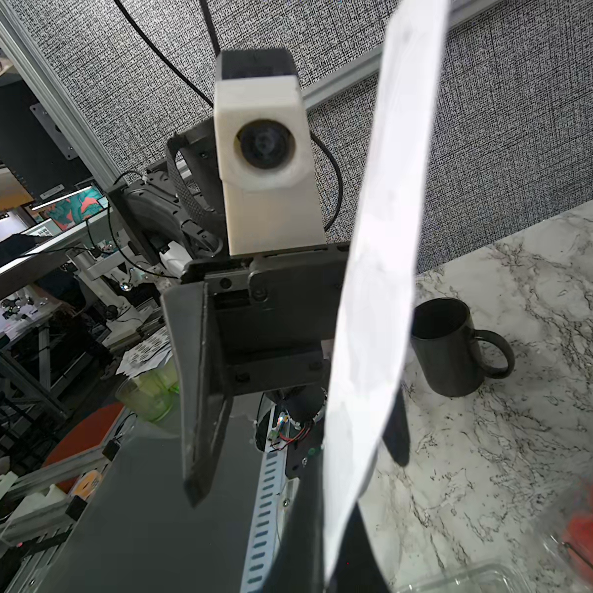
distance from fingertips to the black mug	349 mm
